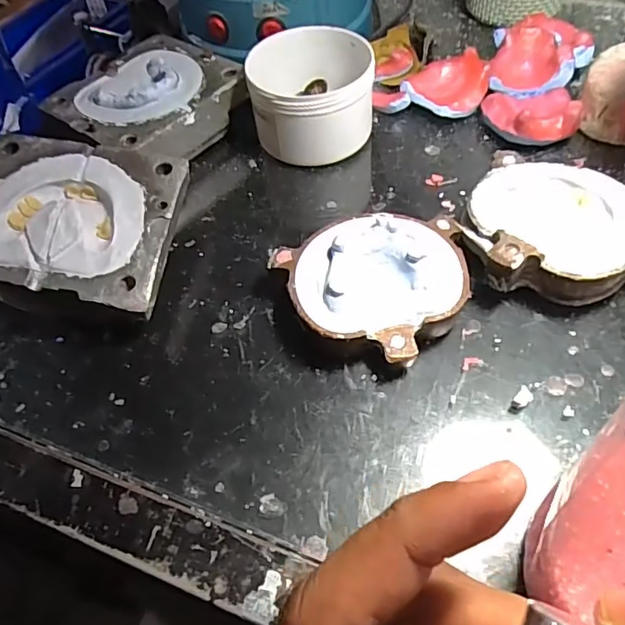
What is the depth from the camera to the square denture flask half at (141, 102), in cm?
42.5
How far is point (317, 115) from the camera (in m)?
0.373
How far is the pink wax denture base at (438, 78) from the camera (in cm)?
43.1
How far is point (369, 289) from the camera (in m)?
0.298
